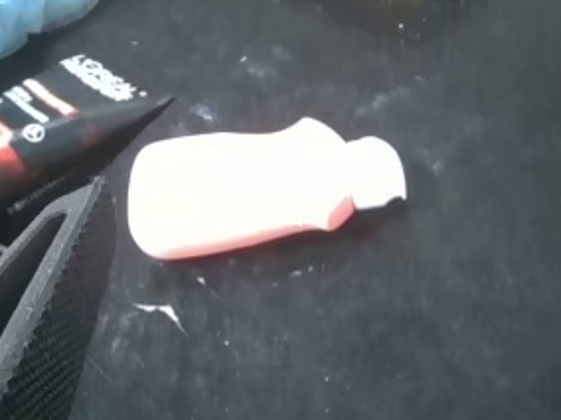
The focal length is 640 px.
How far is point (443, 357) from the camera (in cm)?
24.0
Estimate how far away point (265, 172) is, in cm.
26.6
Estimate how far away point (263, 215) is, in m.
0.26
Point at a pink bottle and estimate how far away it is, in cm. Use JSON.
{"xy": [253, 192], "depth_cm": 26.4}
